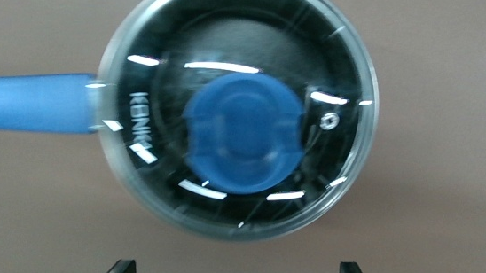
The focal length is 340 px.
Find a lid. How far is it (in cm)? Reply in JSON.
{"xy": [237, 110], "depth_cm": 17.3}
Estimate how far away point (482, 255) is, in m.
0.356
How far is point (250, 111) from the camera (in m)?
0.174
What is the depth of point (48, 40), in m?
0.272
